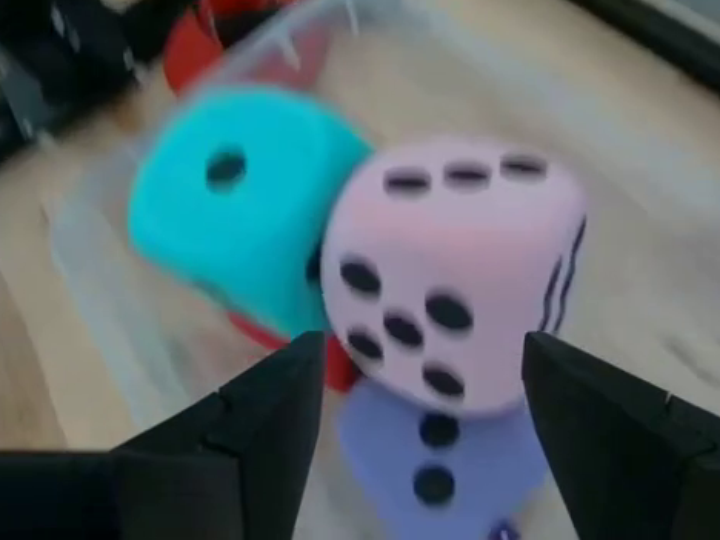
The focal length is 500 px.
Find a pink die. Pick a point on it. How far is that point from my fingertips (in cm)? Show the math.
Where the fingertips would meet: pixel (426, 349), depth ≈ 10.9 cm
Pink die: pixel (457, 223), depth ≈ 15.3 cm
Forward = object depth - fingertip depth = 15.3 - 10.9 = 4.4 cm
Right of the fingertips ≈ 1.4 cm
Down from the fingertips ≈ -3.1 cm
Straight-line distance = √(forward² + right² + down²) = √(4.4² + 1.4² + (-3.1)²) = 5.6 cm
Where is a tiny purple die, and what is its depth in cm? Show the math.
Location: (450, 471)
Edge pixels: (344, 452), (539, 485)
Size in the image = √((539 - 344)² + (485 - 452)²) = 198 px
True size ≈ 8.0 cm
Distance = focal length · true size / size in the image = 500 · 8.0 / 198 = 20.2 cm
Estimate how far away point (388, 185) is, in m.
0.168
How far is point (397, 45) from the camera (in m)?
0.416
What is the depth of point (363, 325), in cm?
18.1
